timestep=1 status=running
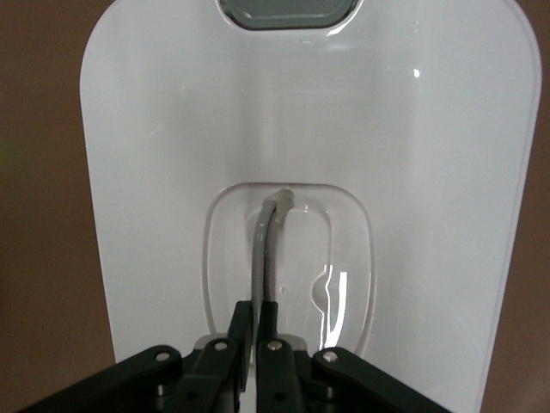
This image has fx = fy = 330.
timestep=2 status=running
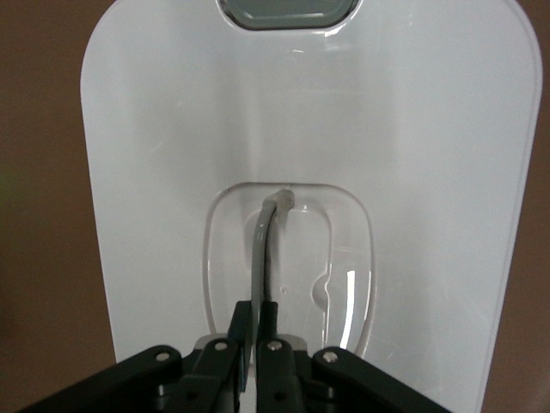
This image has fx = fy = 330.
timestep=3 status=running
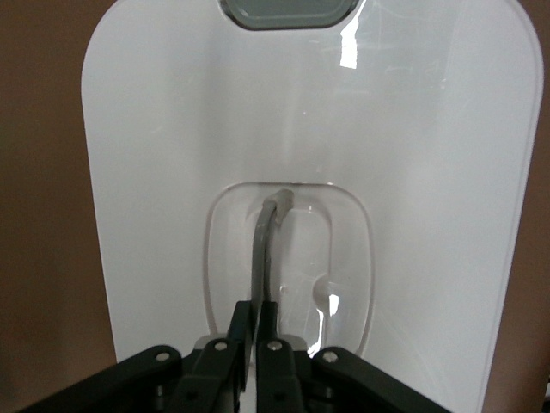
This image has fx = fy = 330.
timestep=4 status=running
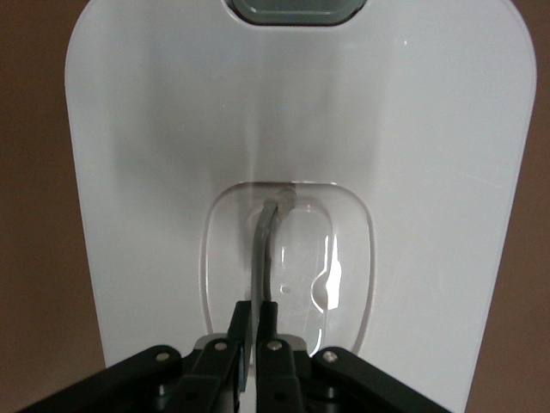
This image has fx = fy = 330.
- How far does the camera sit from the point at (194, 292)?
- Looks like 9.4 inches.
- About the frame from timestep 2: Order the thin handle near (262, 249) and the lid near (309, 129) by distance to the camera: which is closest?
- Pretty sure it's the thin handle.
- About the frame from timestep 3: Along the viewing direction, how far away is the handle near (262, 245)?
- Looks like 6.4 inches.
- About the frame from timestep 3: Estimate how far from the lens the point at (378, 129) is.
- It's 8.2 inches away.
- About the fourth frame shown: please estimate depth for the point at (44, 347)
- Maybe 12.1 inches.
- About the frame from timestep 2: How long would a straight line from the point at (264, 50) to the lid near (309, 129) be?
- Around 2.5 inches, point to point.
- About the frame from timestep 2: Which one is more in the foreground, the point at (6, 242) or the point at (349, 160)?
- The point at (349, 160) is the nearer one.
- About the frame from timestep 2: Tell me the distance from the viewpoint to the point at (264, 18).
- 9.0 inches or so.
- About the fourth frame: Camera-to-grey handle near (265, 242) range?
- 7.0 inches from the camera.
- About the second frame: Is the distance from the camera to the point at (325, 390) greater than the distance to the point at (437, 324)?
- no
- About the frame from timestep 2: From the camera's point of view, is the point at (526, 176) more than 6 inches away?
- yes
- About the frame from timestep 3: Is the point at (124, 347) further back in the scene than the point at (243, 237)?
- yes
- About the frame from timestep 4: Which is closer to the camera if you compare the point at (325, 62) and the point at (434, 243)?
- That would be the point at (325, 62).
